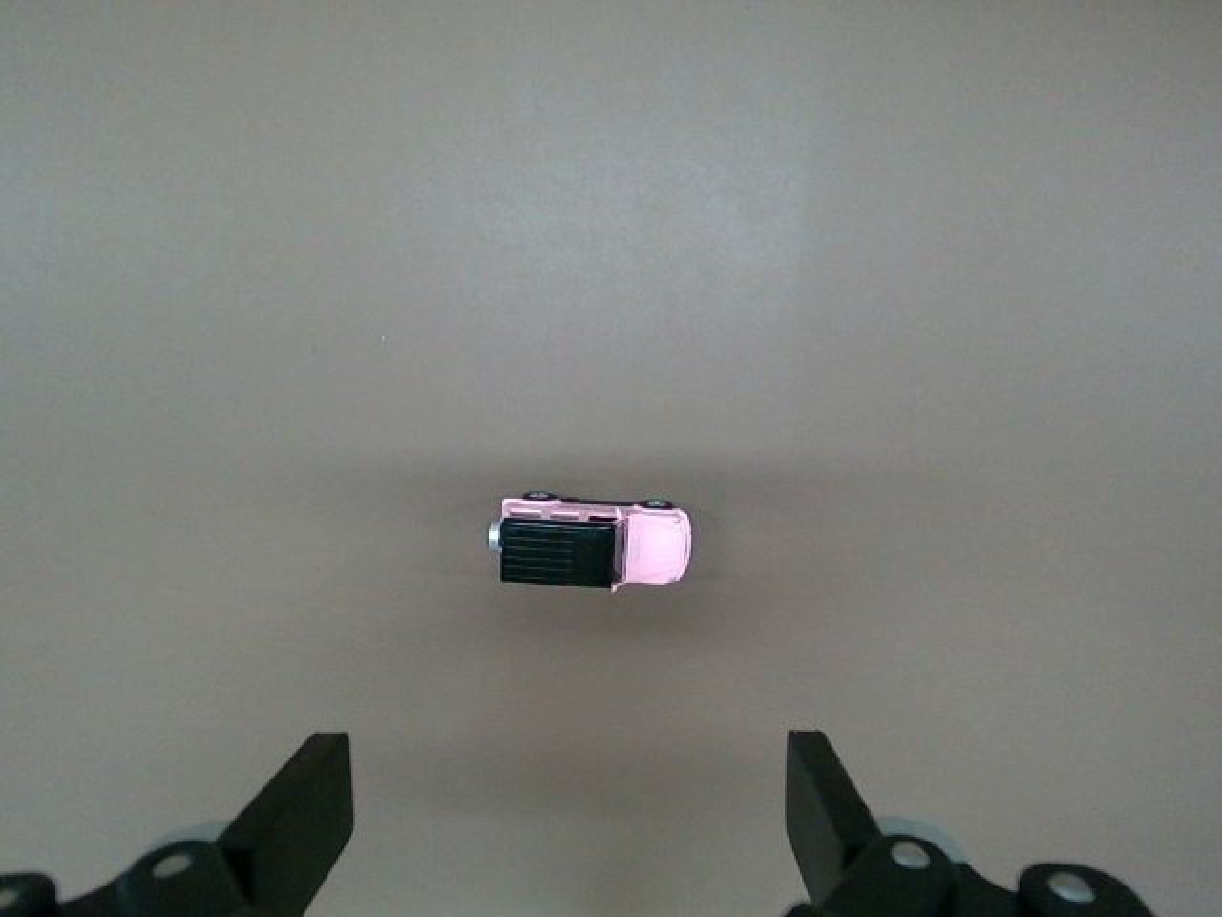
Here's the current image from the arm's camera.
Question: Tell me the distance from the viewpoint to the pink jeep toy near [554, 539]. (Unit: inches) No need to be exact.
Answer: Around 18 inches.

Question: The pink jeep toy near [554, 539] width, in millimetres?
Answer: Around 53 millimetres.

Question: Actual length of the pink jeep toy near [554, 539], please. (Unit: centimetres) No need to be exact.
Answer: Around 13 centimetres.

